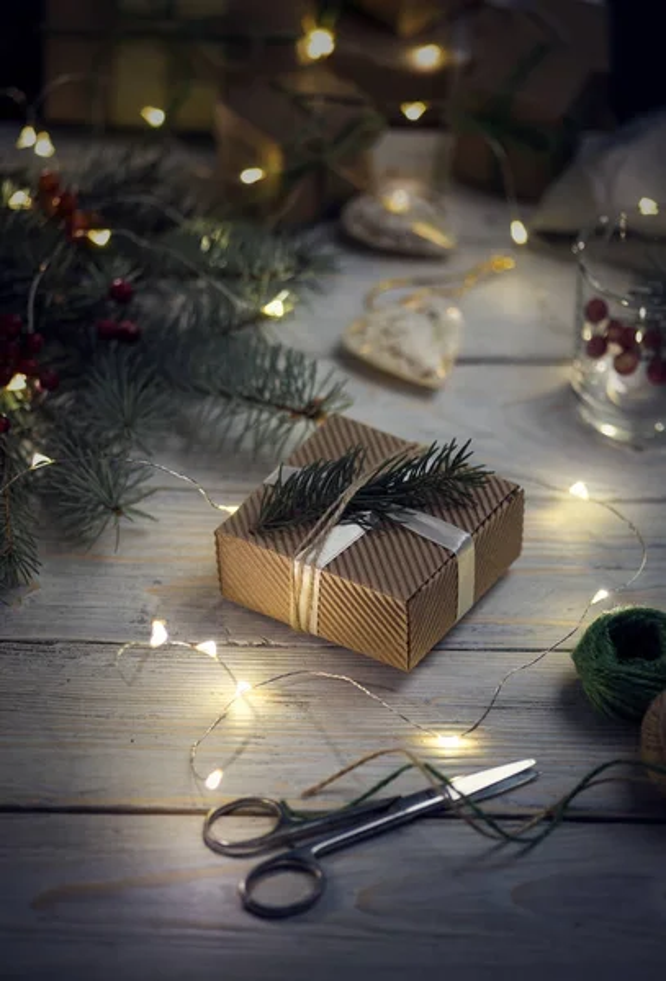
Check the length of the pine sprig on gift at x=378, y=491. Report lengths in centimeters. Maybe 10.0 centimeters.
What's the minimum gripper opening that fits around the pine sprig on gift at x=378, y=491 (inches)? Approximately 1.3 inches.
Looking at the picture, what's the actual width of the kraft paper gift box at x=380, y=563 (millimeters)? I'd estimate 99 millimeters.
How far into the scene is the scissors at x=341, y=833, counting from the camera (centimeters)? It's roughly 81.3 centimeters from the lens.
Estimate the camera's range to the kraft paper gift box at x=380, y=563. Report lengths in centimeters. The camera is 87.4 centimeters from the kraft paper gift box at x=380, y=563.
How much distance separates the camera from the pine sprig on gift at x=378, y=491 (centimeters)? Depth: 90.5 centimeters.
